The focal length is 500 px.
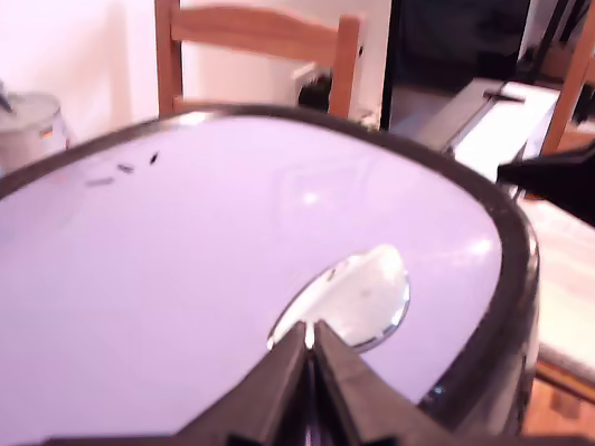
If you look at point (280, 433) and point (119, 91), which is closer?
point (280, 433)

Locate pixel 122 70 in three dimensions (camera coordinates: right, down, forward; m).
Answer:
(-0.271, -0.236, 0.780)

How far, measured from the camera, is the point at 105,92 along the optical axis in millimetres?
770

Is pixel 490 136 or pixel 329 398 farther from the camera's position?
pixel 490 136

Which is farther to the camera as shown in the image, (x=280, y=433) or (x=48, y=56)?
(x=48, y=56)

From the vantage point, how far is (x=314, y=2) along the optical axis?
1.120 meters

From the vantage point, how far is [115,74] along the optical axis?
2.537ft

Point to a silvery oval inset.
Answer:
(346, 299)

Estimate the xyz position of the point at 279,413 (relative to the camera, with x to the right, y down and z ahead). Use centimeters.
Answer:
(-0.3, 3.3, 8.7)

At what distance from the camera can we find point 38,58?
2.199 feet

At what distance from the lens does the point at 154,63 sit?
0.824 metres

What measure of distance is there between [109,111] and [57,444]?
2.633ft

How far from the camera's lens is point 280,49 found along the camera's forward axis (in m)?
0.674

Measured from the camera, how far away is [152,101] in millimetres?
847

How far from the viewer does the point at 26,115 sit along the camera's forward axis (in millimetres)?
484

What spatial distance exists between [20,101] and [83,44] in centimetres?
26.3

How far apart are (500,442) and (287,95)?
117.5 cm

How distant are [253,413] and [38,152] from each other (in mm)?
493
